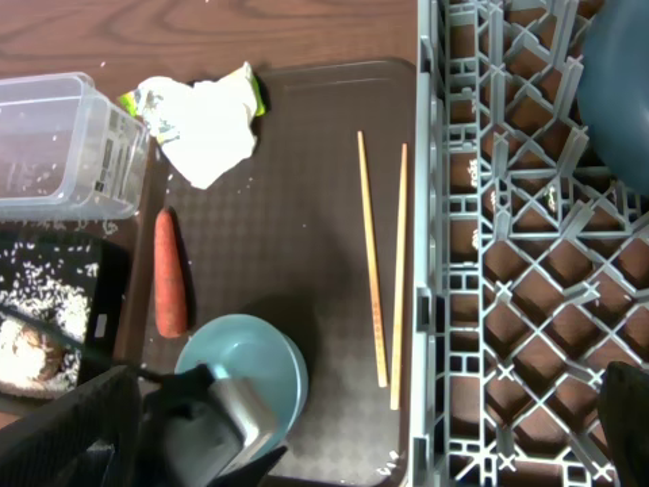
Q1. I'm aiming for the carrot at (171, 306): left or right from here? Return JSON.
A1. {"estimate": "left"}

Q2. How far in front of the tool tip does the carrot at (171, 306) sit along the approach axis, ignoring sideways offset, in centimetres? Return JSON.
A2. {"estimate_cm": 28.5}

